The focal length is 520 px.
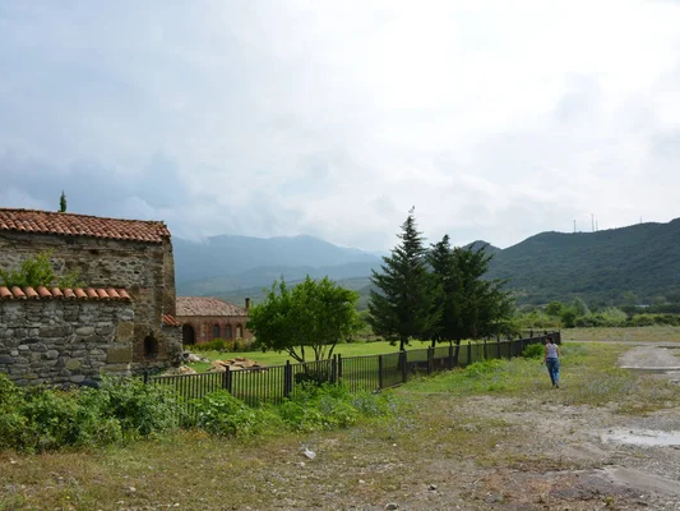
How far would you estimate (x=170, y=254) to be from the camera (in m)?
25.2

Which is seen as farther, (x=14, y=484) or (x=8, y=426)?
(x=8, y=426)

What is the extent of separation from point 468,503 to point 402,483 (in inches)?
45.8

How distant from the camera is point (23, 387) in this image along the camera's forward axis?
9.68 meters

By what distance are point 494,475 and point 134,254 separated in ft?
58.7

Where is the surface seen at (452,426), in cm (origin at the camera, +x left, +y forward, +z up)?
(-256, 1192, -388)

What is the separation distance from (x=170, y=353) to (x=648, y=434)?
59.6 ft

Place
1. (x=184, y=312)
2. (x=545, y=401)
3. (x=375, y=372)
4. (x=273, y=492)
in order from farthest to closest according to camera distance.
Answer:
(x=184, y=312) → (x=375, y=372) → (x=545, y=401) → (x=273, y=492)

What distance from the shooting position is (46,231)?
1961cm

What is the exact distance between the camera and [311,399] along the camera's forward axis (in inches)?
525

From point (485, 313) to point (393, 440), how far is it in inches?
917

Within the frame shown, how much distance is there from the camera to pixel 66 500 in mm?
6385

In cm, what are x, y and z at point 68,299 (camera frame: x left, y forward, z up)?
(528, 1029, -86)

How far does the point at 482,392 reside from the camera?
17736 mm

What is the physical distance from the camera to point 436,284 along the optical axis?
29883mm

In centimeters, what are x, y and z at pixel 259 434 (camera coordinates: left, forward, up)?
(160, 1048, -357)

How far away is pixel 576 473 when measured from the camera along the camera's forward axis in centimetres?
793

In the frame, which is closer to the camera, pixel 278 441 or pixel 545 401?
pixel 278 441

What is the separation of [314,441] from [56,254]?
47.0 ft

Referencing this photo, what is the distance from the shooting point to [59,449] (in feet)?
27.5

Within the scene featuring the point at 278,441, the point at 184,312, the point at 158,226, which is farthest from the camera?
the point at 184,312

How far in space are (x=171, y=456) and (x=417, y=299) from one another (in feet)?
64.7
